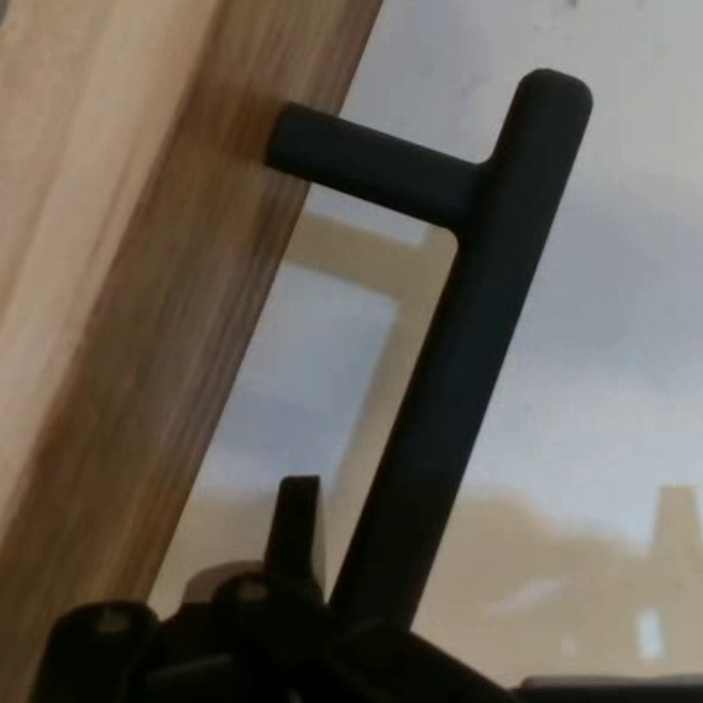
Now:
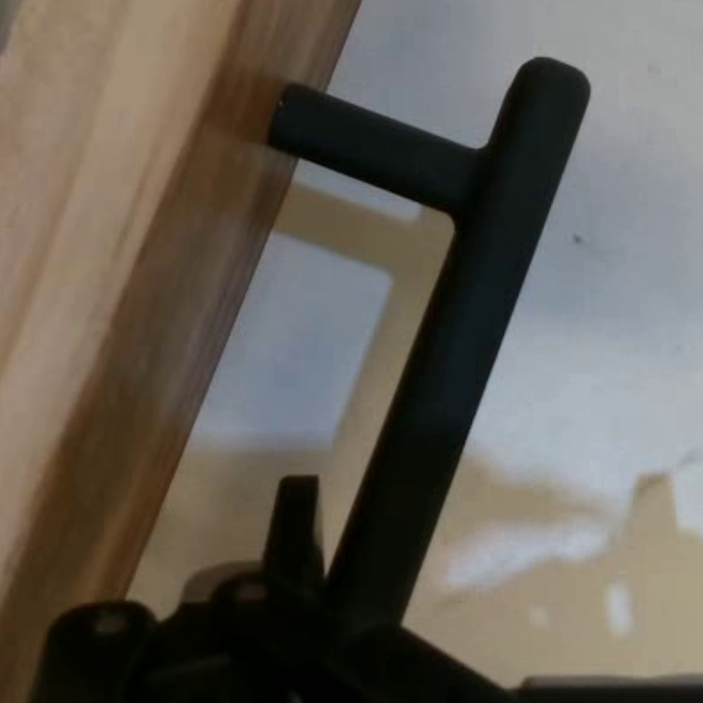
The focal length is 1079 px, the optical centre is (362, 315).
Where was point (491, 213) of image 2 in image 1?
moved
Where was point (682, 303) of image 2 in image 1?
out of view
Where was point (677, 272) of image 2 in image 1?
out of view
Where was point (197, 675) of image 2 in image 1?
on the gripper
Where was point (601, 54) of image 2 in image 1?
out of view
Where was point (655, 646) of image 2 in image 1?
out of view
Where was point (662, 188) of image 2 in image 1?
out of view
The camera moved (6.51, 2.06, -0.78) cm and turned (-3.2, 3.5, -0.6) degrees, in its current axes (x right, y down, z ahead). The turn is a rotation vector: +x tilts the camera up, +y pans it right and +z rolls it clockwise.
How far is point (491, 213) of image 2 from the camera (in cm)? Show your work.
Same point in image 1: it moved, so can't triangulate
Estimated depth ≈ 17.5 cm
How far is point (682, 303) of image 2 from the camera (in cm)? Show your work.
Same point in image 1: out of view, so can't triangulate
Estimated depth ≈ 26.7 cm
